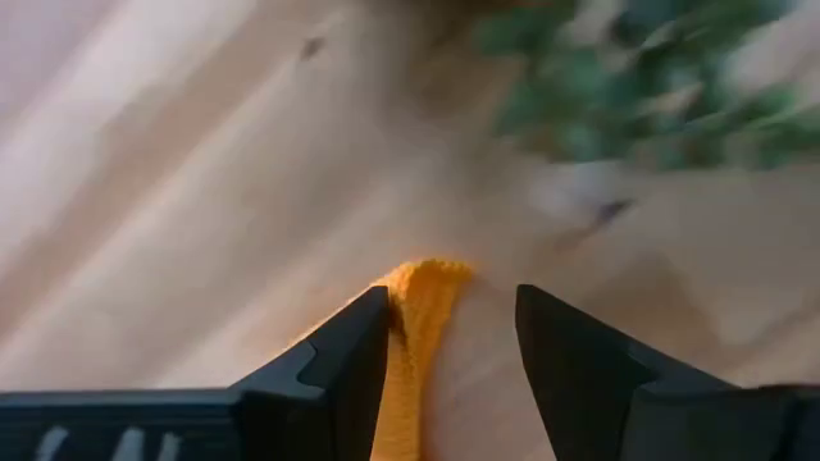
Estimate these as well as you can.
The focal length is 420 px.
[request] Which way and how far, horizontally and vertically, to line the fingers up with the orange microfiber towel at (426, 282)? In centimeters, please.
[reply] 0.8 left and 0.3 up
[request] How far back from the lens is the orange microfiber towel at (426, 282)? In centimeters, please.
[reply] 11.3
